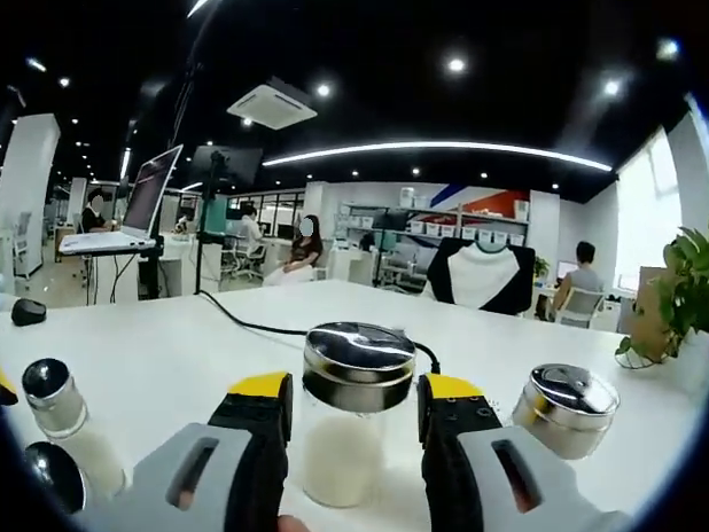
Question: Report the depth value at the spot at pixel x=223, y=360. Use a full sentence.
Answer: The camera sees the spot at pixel x=223, y=360 at a depth of 25.9 centimetres.

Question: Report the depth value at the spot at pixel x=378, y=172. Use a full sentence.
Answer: The camera sees the spot at pixel x=378, y=172 at a depth of 516.2 centimetres.

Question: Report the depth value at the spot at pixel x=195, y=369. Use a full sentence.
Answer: The camera sees the spot at pixel x=195, y=369 at a depth of 22.0 centimetres.

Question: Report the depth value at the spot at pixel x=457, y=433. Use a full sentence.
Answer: The camera sees the spot at pixel x=457, y=433 at a depth of 5.8 centimetres.

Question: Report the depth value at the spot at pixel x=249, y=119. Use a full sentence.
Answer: The camera sees the spot at pixel x=249, y=119 at a depth of 264.2 centimetres.

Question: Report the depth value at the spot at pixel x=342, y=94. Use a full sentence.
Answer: The camera sees the spot at pixel x=342, y=94 at a depth of 259.8 centimetres.

